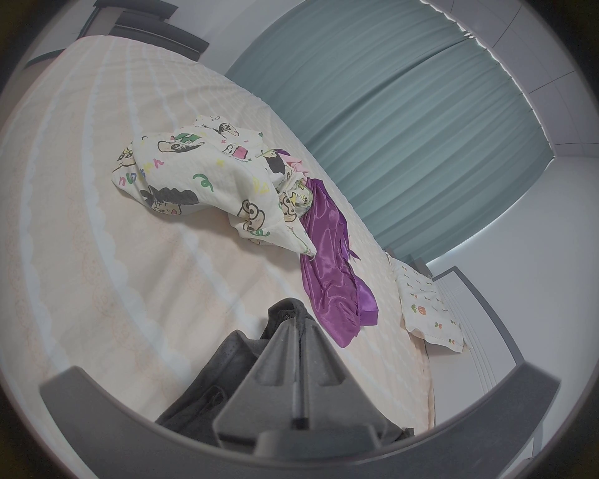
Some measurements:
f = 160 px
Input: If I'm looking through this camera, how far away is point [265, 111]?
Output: 86.0 centimetres
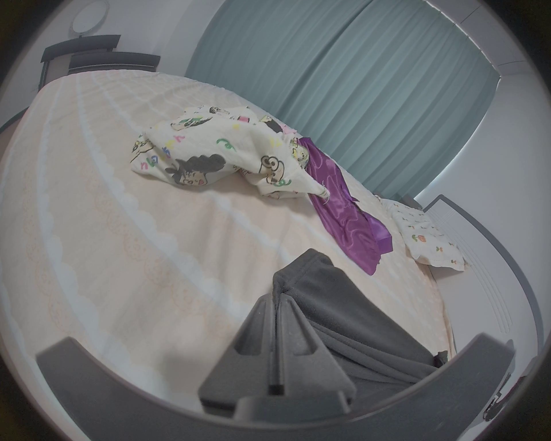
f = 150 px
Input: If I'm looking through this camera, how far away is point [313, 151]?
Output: 33.6 centimetres
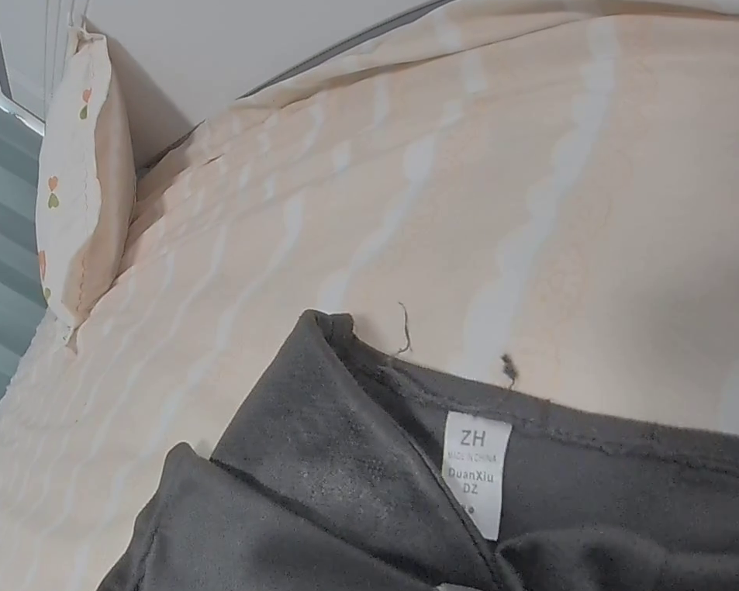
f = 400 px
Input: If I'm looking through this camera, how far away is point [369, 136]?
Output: 26.3 centimetres
